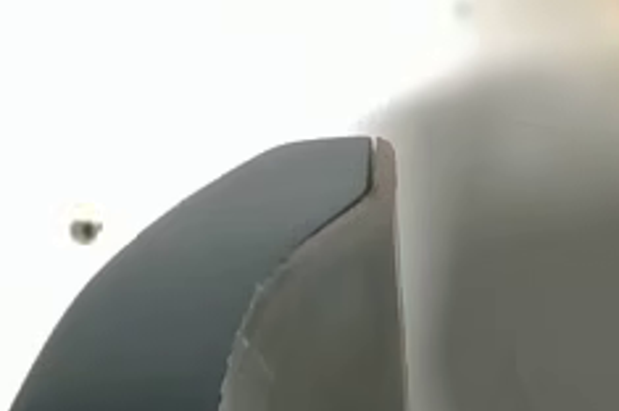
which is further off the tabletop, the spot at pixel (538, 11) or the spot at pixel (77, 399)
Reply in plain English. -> The spot at pixel (77, 399) is higher.
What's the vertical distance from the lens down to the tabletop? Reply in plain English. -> It's 7.5in up.
